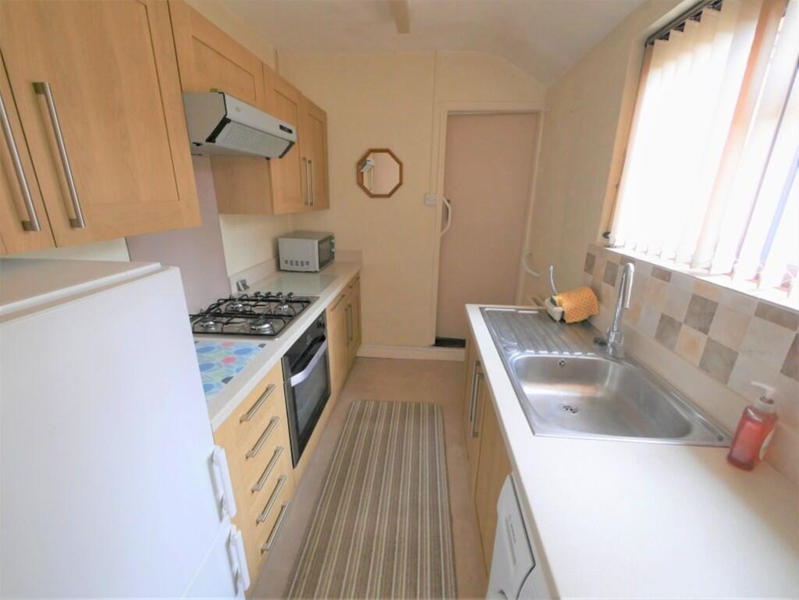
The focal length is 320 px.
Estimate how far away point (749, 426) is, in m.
0.679
